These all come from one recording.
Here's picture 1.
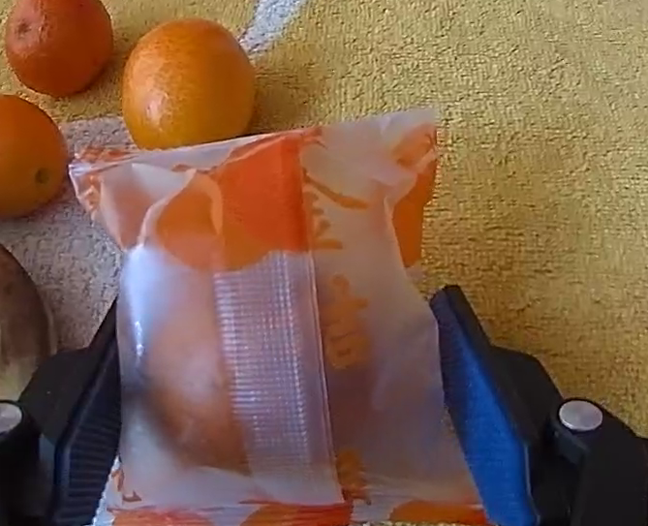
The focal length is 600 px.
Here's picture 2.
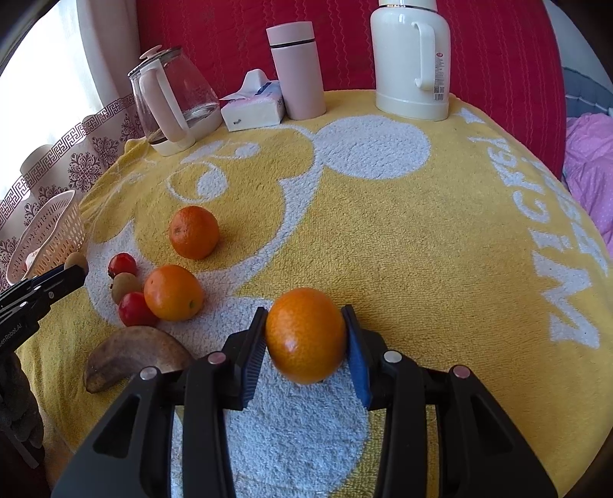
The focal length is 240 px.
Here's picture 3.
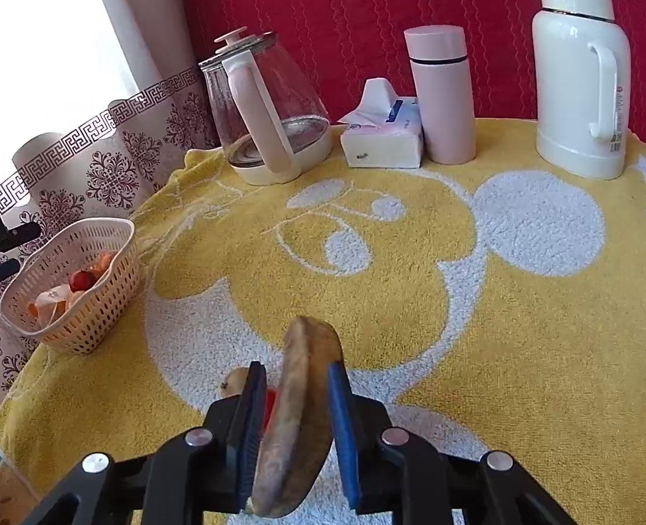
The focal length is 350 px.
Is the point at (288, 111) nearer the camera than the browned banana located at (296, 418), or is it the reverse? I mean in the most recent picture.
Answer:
The browned banana located at (296, 418) is closer.
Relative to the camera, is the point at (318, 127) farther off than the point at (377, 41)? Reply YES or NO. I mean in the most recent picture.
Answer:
NO
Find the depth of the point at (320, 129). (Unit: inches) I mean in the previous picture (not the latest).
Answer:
Depth: 10 inches.
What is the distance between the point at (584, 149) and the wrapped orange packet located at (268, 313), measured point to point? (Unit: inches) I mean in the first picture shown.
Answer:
approx 4 inches
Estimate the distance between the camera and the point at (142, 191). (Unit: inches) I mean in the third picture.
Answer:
Somewhere near 26 inches.
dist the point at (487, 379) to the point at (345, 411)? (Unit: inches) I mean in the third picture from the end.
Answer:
Looks like 1 inch.
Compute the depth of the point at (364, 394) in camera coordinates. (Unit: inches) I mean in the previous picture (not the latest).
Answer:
The camera is 3 inches from the point at (364, 394).
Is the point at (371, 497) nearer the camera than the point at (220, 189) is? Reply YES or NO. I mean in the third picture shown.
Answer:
YES
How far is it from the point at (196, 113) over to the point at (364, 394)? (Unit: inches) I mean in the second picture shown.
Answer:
Roughly 18 inches.
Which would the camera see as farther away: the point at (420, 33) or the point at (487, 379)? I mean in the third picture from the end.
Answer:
The point at (420, 33) is further away.
